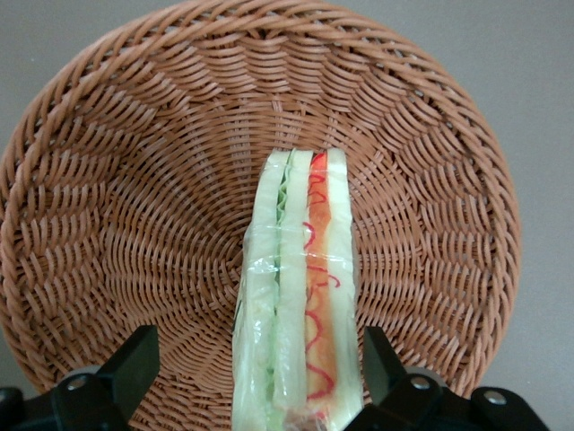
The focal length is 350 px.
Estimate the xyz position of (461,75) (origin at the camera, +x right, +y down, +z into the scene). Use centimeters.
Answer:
(11.1, -9.3, 22.4)

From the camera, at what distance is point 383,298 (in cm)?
24.2

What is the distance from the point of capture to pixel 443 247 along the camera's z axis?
8.80 inches

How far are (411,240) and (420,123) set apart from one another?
8.0cm

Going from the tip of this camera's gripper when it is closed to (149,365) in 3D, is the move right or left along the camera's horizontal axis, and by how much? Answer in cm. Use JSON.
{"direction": "left", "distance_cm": 4.4}

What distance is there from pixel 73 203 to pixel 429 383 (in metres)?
0.209

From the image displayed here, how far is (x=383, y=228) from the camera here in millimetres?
231

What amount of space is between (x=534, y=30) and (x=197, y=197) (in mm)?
238

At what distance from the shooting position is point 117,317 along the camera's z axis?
0.803ft

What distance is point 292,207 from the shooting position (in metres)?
0.177

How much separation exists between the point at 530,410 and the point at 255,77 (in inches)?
7.44

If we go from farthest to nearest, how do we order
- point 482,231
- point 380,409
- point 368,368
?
point 482,231, point 368,368, point 380,409

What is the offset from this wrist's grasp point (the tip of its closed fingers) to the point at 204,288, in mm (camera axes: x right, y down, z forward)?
(-46, -6, 74)

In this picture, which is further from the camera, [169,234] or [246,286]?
[169,234]

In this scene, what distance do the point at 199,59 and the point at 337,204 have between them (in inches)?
4.12

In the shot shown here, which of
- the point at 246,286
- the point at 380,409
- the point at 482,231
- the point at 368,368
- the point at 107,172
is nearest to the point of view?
the point at 380,409

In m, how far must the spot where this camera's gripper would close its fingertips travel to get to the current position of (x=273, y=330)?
0.024

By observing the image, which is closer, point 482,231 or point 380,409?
point 380,409

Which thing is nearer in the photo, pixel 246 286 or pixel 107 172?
pixel 246 286

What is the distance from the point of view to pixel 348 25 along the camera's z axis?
0.539 feet

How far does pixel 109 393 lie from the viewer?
4.31 inches

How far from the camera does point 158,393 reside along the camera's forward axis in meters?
0.243

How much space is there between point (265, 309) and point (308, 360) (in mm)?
27

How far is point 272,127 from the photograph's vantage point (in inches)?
8.46

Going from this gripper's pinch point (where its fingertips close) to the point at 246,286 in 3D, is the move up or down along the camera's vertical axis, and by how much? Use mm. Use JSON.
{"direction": "up", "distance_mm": 22}

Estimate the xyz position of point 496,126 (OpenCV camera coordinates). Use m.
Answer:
(0.139, -0.063, 0.232)

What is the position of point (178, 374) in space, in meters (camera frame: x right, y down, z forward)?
(-0.081, 0.113, 0.254)
